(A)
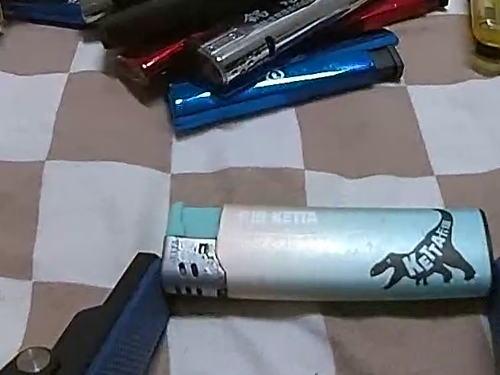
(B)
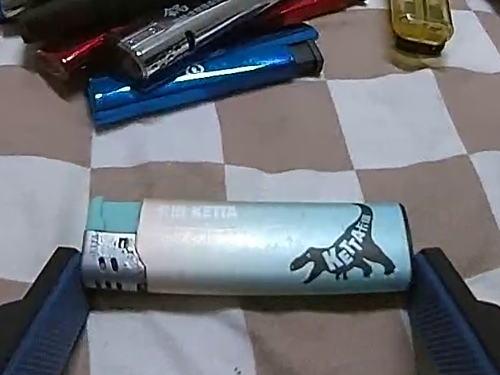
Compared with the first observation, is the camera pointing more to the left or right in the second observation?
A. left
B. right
B
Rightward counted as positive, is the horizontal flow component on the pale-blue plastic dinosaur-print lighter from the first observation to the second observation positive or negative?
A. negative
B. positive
A
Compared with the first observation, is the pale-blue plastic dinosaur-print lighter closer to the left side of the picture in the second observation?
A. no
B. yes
B
